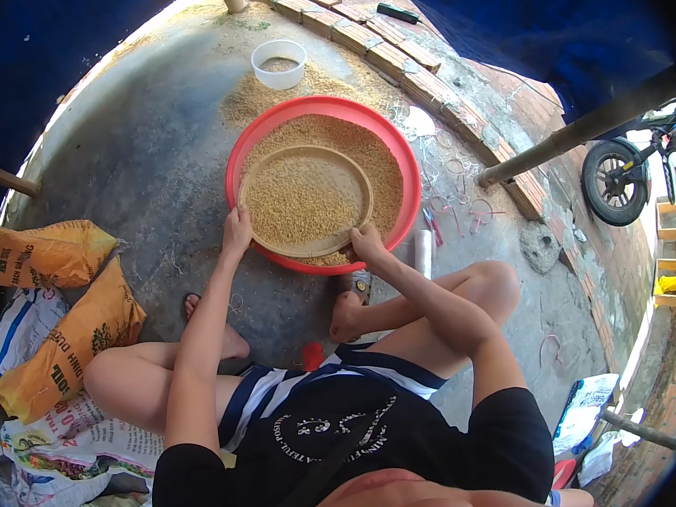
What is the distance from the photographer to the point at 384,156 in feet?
2.241

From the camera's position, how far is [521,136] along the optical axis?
0.846 m

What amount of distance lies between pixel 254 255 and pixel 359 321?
0.328m

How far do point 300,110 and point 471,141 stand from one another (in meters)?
0.585

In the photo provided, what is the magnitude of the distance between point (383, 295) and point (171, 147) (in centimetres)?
80.3

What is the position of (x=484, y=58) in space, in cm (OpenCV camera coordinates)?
(31.8, -40.4, 38.4)

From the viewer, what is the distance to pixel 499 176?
69.1 cm

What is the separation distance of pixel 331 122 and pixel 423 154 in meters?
0.315

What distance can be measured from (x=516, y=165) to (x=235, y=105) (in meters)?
0.857

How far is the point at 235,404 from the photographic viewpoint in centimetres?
36.3

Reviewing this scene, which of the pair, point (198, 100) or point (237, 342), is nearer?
point (237, 342)

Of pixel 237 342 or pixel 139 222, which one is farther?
pixel 139 222

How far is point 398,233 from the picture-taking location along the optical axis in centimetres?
61.2

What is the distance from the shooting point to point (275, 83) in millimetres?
728

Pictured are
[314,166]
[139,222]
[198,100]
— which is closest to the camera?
[314,166]

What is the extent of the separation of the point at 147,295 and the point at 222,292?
0.424 metres

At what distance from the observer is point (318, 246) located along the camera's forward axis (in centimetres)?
49.0

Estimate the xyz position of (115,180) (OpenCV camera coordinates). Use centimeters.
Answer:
(-76.1, -25.1, 65.6)

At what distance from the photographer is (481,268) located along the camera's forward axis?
1.354 feet

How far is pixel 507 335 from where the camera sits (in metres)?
0.754

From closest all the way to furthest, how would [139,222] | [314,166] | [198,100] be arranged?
[314,166]
[139,222]
[198,100]

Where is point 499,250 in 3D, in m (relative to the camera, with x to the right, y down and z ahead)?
(0.544, -0.009, 0.781)

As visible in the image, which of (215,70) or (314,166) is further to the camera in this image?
(215,70)
